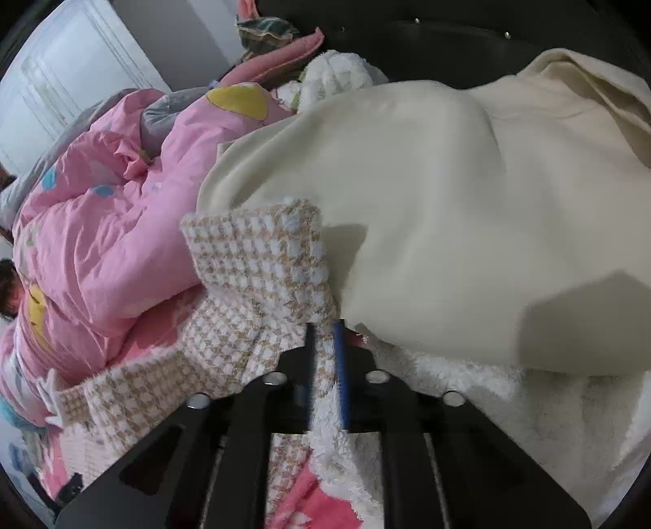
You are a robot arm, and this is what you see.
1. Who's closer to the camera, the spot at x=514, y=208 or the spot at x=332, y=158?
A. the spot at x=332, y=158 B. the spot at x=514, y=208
B
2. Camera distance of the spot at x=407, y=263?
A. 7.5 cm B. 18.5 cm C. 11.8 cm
C
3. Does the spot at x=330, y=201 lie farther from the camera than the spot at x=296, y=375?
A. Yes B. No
A
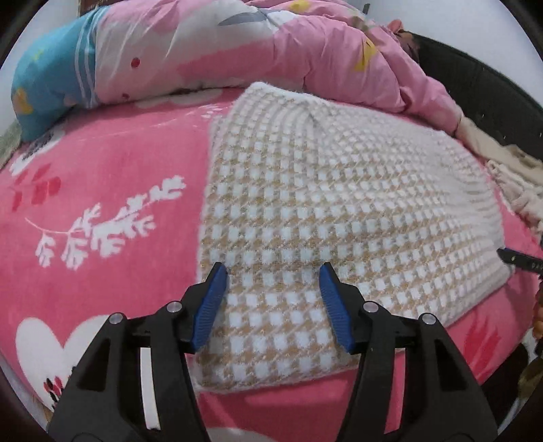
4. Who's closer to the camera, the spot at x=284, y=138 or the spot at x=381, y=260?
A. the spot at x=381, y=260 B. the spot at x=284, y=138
A
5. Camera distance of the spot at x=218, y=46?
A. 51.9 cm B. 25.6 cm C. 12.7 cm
B
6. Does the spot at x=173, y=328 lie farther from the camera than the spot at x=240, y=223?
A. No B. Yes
A
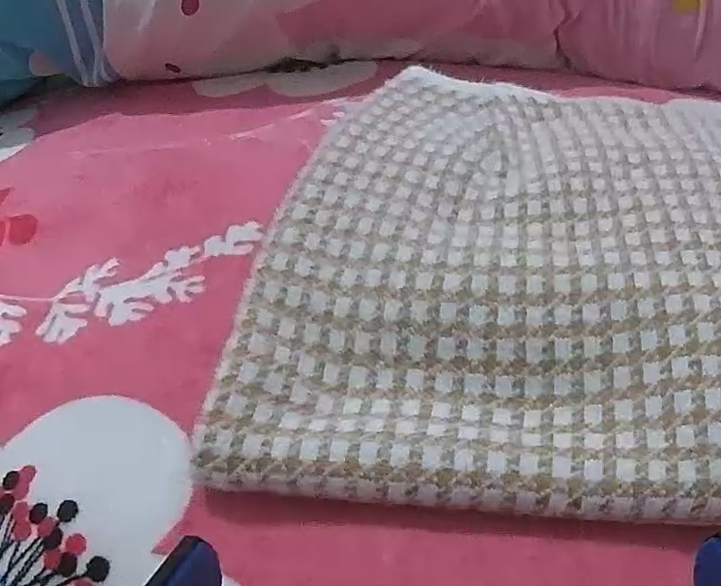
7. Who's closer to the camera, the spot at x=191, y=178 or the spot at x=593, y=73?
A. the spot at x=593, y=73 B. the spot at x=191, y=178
B
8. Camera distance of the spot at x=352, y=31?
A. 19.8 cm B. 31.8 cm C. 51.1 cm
C
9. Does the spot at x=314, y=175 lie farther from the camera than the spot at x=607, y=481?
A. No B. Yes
B
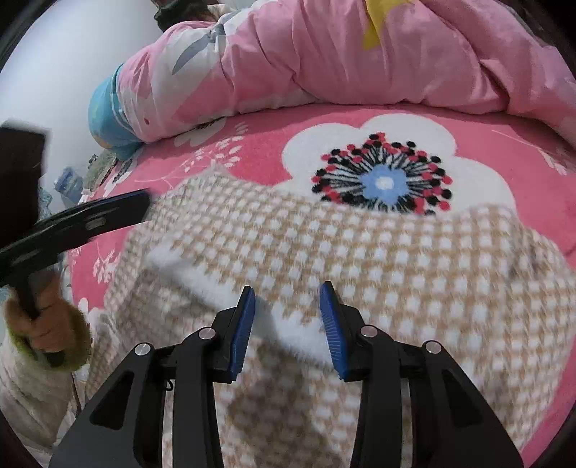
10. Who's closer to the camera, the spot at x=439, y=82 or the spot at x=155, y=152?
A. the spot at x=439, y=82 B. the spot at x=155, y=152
A
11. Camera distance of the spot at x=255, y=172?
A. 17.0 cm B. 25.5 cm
B
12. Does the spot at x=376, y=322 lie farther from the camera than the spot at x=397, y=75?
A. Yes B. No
B
